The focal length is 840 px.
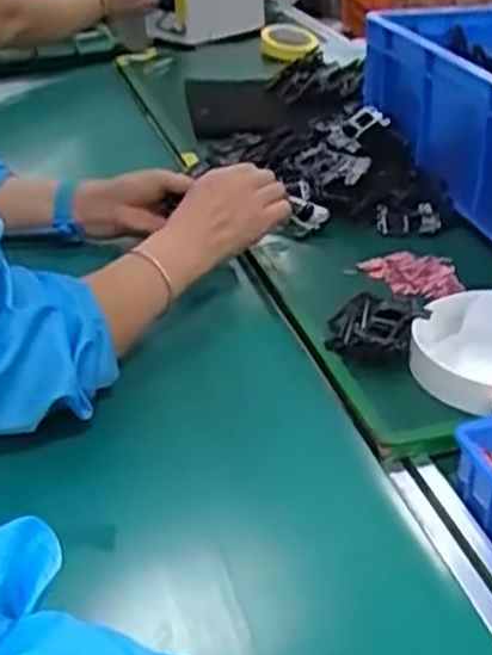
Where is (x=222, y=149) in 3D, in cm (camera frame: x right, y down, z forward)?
(-2.7, -21.5, 110.7)

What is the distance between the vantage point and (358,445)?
2.725 ft

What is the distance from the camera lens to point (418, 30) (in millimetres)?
1017

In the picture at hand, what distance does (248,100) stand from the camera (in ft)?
3.91

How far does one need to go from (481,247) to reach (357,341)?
0.920 ft

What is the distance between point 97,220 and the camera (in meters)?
0.90

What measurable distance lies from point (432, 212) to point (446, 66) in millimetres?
142

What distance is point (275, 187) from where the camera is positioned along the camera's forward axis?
2.597 ft

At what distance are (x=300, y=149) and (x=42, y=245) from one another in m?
0.31

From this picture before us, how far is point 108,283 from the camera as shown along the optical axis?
73.3cm

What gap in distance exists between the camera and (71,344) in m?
0.64

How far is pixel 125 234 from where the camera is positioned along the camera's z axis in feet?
2.99

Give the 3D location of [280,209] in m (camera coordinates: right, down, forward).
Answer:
(0.032, -0.105, 0.807)

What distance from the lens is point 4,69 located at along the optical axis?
132.6 centimetres

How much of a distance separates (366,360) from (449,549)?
19.4cm

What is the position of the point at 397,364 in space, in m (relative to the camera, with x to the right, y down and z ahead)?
(0.122, 0.031, 0.681)

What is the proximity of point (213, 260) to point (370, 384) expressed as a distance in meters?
0.21
